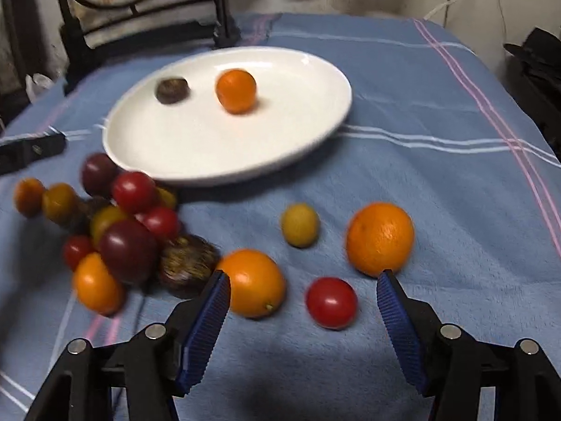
To push the dark brown fruit at (190,259) off the farther of the photo's left and right edges, which side of it do I poke, left or right?
[a] left
[b] right
a
If you covered the right half of this photo with your hand, would most of the dark brown fruit at (190,259) still be visible?
[a] no
[b] yes
b
